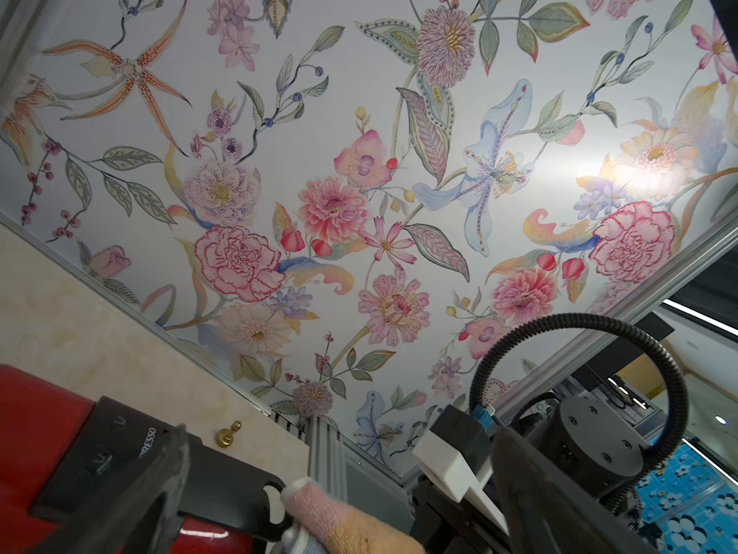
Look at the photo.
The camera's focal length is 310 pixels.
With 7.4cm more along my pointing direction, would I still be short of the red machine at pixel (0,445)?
no
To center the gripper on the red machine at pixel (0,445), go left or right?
left
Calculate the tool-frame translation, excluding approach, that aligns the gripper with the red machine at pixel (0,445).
16.2cm left / 4.8cm down
